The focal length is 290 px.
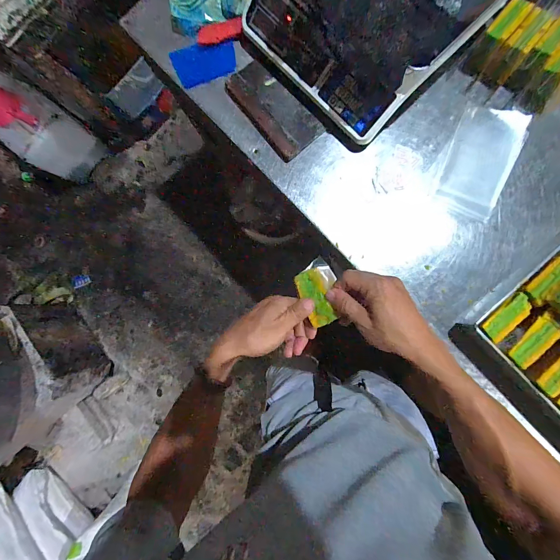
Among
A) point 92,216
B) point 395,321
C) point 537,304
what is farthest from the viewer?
point 92,216

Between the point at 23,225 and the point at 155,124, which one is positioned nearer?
the point at 23,225

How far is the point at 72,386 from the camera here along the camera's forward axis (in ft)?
3.783

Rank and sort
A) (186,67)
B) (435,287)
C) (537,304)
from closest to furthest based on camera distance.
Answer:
(537,304)
(435,287)
(186,67)

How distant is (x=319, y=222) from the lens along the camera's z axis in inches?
21.76

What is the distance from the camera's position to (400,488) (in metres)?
0.300

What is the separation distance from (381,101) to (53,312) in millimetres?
1509

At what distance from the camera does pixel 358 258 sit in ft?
1.769

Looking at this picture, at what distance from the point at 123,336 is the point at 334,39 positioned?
1429 mm

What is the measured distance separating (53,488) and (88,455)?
0.171 metres

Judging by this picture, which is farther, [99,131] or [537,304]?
[99,131]

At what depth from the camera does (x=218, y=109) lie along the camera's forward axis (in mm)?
576

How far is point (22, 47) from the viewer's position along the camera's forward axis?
794mm

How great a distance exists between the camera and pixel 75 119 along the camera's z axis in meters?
1.288

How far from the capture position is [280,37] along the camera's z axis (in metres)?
0.513

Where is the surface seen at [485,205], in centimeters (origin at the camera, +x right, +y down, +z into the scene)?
(36.9, -13.4, 52.3)

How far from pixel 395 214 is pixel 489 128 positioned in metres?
0.217

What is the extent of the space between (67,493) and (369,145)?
183.2 cm

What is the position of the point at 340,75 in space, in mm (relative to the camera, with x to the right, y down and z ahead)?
(102, -344, 489)

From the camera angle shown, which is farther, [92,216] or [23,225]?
[92,216]

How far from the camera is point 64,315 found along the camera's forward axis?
1352 millimetres

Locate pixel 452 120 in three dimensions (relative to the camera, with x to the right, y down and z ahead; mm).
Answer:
(317, -292, 534)

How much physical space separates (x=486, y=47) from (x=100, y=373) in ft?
5.300
